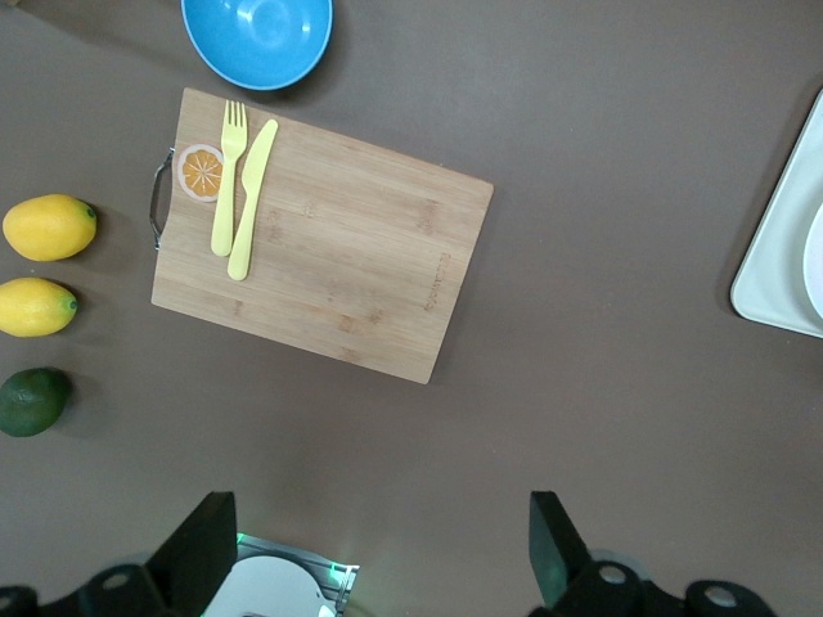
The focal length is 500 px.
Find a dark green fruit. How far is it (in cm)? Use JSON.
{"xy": [35, 395], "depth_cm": 55.2}
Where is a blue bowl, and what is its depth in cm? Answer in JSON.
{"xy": [259, 44], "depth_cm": 48.9}
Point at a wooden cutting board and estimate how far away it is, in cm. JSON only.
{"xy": [367, 230], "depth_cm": 53.6}
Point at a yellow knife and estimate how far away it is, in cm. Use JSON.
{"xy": [259, 154], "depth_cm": 51.2}
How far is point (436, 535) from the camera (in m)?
0.657
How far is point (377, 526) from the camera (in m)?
0.655
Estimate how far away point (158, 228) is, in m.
0.551
